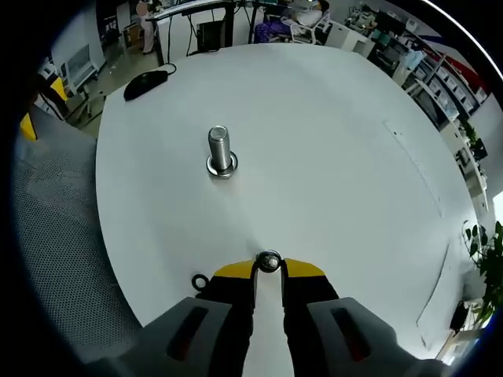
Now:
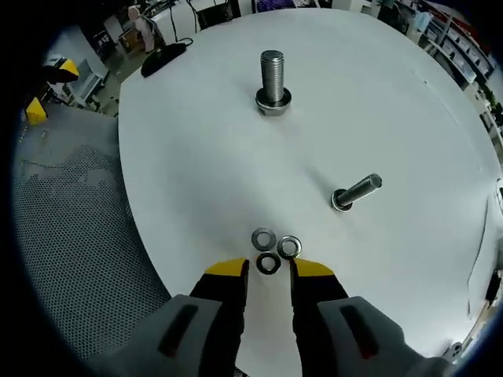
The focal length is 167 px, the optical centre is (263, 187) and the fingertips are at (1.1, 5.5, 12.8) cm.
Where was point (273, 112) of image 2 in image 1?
[220, 177]
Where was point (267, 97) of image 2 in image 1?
[215, 165]
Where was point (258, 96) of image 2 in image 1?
[209, 162]
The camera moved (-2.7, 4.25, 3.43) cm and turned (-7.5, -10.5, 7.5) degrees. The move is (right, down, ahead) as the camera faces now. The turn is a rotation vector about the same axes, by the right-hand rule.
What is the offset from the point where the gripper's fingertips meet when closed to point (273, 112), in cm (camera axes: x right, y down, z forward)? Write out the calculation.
Match in image 1: (220, 177)
Lens distortion: too large to triangulate
Depth ≈ 15.1 cm
Right of the camera ≈ 1.0 cm
Down from the camera ≈ -7.3 cm
Offset = (right, down, depth) - fingertips = (1.0, -7.3, 15.1) - (1.1, 5.5, 12.8) = (-0.1, -12.8, 2.3) cm
Is that point where the fingertips would close? no
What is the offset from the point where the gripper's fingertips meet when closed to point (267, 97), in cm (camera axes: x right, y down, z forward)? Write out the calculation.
Match in image 1: (215, 165)
Lens distortion: too large to triangulate
Depth ≈ 14.1 cm
Right of the camera ≈ 0.4 cm
Down from the camera ≈ -8.5 cm
Offset = (right, down, depth) - fingertips = (0.4, -8.5, 14.1) - (1.1, 5.5, 12.8) = (-0.7, -14.0, 1.3) cm
Is that point where the fingertips would close? no
